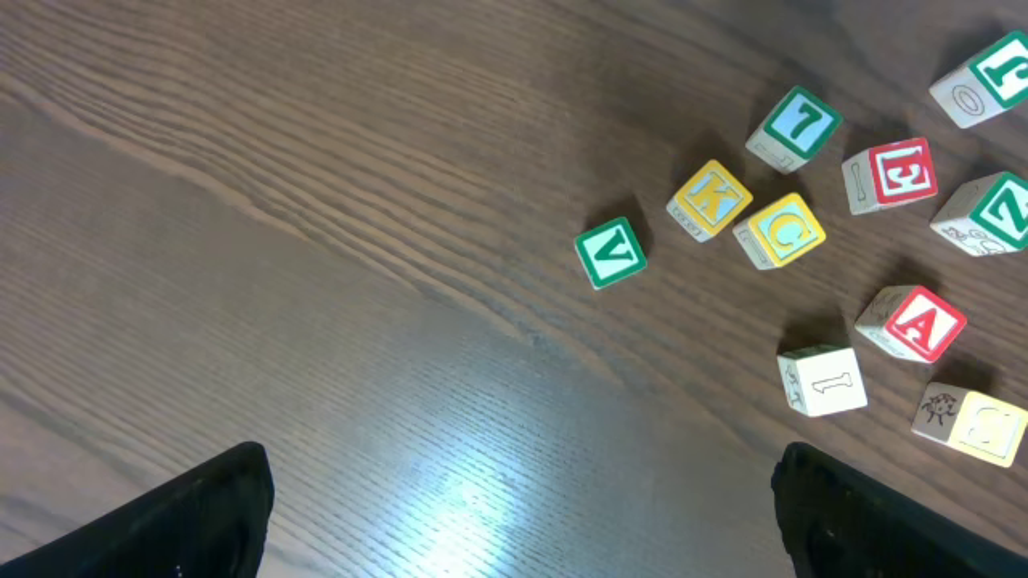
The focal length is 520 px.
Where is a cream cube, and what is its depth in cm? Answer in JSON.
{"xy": [819, 368], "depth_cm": 26.5}
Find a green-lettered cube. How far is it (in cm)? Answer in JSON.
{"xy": [607, 248], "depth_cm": 28.0}
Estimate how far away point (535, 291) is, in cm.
31.4
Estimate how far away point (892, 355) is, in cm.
28.8
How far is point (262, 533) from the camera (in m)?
0.094
